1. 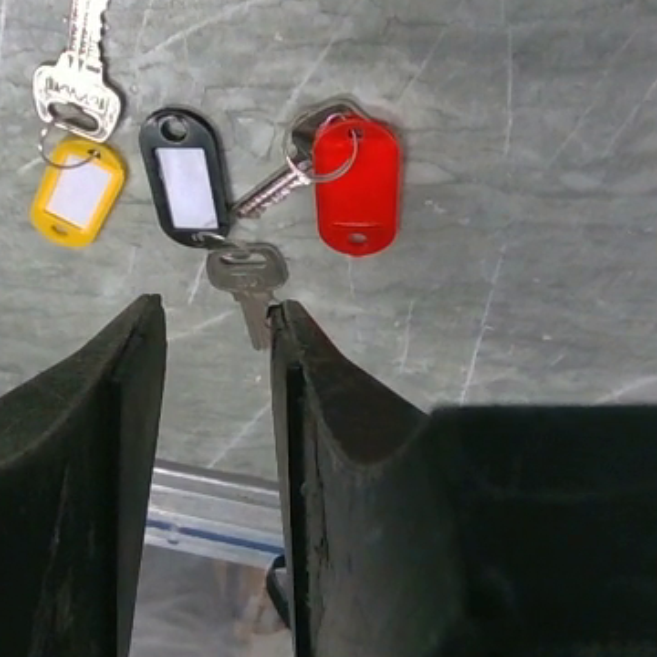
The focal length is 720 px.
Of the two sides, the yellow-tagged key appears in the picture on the left.
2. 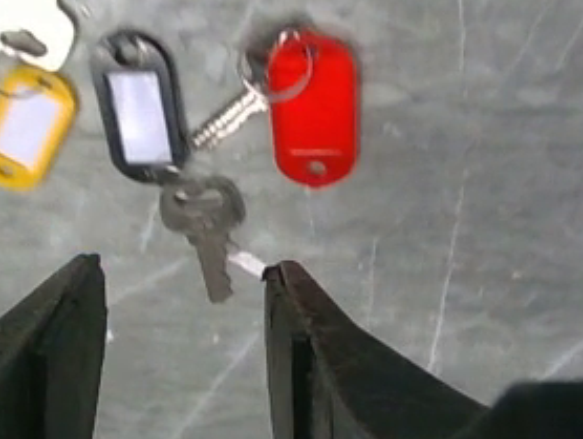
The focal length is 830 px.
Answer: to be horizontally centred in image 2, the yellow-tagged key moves right.
